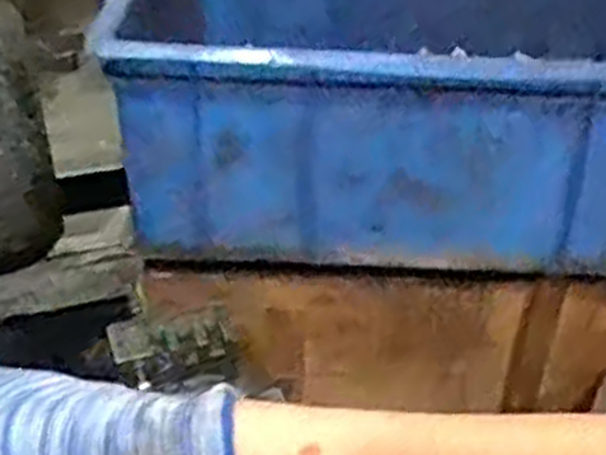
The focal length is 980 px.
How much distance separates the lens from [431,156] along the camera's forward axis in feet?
1.870

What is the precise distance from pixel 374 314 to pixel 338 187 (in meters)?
0.103

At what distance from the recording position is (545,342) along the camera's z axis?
665mm

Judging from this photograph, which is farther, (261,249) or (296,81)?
(261,249)

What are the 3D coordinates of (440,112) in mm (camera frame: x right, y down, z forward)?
(77, -65, 553)

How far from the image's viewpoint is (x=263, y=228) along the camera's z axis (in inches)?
23.88

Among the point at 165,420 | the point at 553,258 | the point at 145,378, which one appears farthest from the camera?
the point at 553,258

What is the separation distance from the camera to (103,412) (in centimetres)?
30.0

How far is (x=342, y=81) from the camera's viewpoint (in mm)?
544

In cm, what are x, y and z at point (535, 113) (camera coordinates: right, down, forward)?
(13.2, -6.5, 55.2)

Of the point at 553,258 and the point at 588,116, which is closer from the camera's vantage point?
the point at 588,116

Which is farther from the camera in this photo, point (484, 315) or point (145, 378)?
point (484, 315)

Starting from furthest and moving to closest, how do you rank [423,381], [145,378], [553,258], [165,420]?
[423,381] > [553,258] > [145,378] > [165,420]

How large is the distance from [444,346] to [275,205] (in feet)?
0.518

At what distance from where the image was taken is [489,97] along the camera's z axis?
546 mm

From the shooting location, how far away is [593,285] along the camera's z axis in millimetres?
630

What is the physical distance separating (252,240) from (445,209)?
0.120 m

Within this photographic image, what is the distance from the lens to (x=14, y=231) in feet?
2.134

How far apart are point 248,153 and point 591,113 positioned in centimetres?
19.7

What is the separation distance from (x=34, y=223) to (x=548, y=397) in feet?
1.230

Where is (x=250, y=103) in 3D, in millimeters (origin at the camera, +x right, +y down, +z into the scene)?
(-28, -69, 558)

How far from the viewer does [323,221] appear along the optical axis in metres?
0.598

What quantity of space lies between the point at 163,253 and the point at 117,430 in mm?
334
